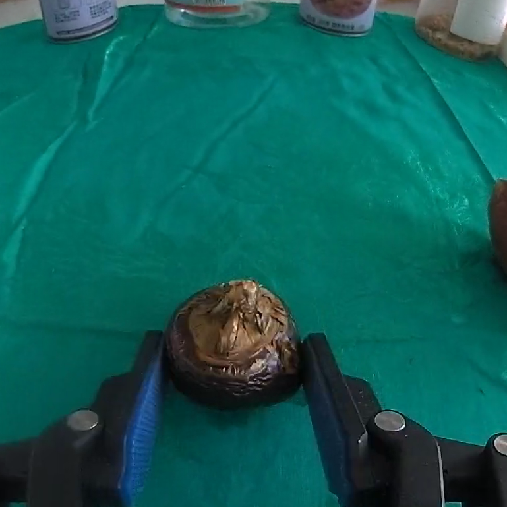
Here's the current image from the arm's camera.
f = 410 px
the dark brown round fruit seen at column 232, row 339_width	3.6 centimeters
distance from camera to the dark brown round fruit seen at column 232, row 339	10.5 centimeters
